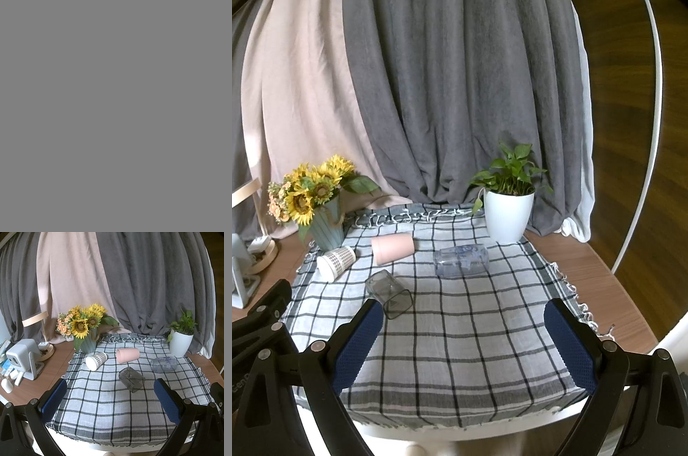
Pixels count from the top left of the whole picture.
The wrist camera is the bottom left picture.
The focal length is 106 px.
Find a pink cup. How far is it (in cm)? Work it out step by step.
Position in the image: (128, 355)
Opposite edges: (116, 356), (139, 354)
Apparent span = √((139 - 116)² + (356 - 354)²) = 23 px
Physical span ≈ 12.0 cm
Depth = focal length · physical span / apparent span = 106 · 12.0 / 23 = 55.3 cm
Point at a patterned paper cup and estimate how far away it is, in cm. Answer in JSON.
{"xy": [96, 361], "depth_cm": 47.6}
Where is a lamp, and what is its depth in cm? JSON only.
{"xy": [36, 318], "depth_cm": 46.2}
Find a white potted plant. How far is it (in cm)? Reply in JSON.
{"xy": [180, 342], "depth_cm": 48.2}
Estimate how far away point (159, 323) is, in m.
0.60
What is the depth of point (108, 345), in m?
0.69
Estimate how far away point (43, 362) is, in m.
0.58
